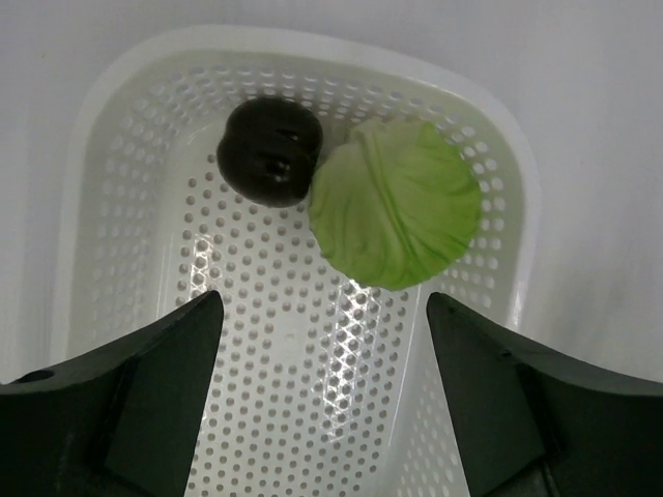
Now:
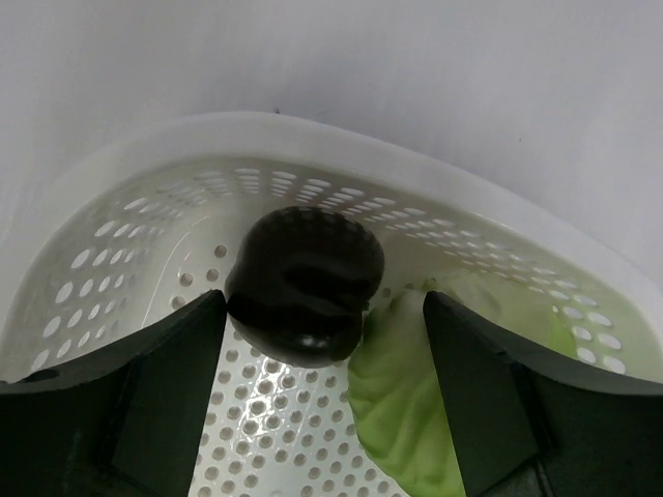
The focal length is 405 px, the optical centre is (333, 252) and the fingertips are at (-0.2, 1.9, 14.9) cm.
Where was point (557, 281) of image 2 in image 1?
[434, 111]
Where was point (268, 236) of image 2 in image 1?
[242, 113]
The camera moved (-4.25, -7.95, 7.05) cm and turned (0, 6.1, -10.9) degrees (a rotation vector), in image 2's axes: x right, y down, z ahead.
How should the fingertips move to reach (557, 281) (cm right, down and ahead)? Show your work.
Same point in image 1: (434, 111)
Lens distortion: small
Without the rotation = (434, 111) rotated by (0, -6.1, 10.9) degrees = (413, 131)
Shift in y = 131 - 281 = -150 px
Pixels from centre = 131 - 252 = -121 px
Depth = (focal length · move down - pixels from centre · move ahead) / shift = (405 · (-7.95) - (-121) · 7.05) / (-150) = (-3219.75 - (-853.05)) / (-150) = -2366.7 / (-150) = 15.8 cm
Right of the camera ≈ 8.9 cm
Down from the camera ≈ 1.1 cm
Offset = (right, down, depth) - fingertips = (8.9, 1.1, 15.8) - (-0.2, 1.9, 14.9) = (9.1, -0.8, 0.9) cm
Between the fingers? no
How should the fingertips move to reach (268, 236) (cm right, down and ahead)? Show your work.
Same point in image 1: (242, 113)
Lens distortion: small
Without the rotation = (242, 113) rotated by (0, -6.1, 10.9) degrees = (225, 90)
Shift in y = 90 - 236 = -146 px
Pixels from centre = 90 - 252 = -162 px
Depth = (focal length · move down - pixels from centre · move ahead) / shift = (405 · (-7.95) - (-162) · 7.05) / (-146) = (-3219.75 - (-1142.1)) / (-146) = -2077.65 / (-146) = 14.2 cm
Right of the camera = (x - centre x) · depth / focal length = (268 - 333) · 14.2 / 405 = -2.3 cm
Down from the camera = (y - centre y) · depth / focal length = (236 - 252) · 14.2 / 405 = -0.6 cm
Offset = (right, down, depth) - fingertips = (-2.3, -0.6, 14.2) - (-0.2, 1.9, 14.9) = (-2.1, -2.5, -0.7) cm
Between the fingers? no
